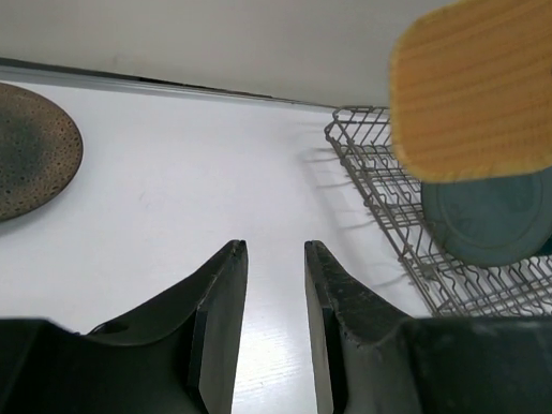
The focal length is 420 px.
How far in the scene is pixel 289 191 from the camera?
651 mm

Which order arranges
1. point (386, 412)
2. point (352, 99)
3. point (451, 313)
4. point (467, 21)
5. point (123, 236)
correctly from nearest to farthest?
point (386, 412) → point (467, 21) → point (123, 236) → point (451, 313) → point (352, 99)

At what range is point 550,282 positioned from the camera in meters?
0.719

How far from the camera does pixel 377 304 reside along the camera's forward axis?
8.7 centimetres

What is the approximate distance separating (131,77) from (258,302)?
1.466 feet

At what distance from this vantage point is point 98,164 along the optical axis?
562 millimetres

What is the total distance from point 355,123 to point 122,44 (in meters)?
0.414

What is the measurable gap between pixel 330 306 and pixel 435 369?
5.5cm

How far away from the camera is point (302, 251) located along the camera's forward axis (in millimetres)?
583

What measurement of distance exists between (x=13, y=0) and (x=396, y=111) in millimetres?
534

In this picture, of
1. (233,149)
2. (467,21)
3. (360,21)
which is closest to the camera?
(467,21)

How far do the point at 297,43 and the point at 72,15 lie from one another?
36.2cm

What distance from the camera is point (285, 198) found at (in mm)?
638

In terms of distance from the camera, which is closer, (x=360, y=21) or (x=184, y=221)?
(x=184, y=221)

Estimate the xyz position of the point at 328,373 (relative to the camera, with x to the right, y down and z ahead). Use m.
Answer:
(0.009, 0.027, 0.068)

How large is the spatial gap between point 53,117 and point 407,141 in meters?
0.459

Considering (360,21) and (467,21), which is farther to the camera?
(360,21)

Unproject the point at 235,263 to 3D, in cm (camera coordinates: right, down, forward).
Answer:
(-1.2, 1.6, 12.1)

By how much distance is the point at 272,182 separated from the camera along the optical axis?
0.651 metres

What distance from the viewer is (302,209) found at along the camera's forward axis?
63.6 cm

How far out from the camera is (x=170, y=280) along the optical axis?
491mm

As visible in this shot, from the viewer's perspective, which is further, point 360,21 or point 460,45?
point 360,21

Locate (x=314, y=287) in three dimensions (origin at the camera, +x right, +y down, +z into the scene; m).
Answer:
(0.009, 0.019, 0.100)
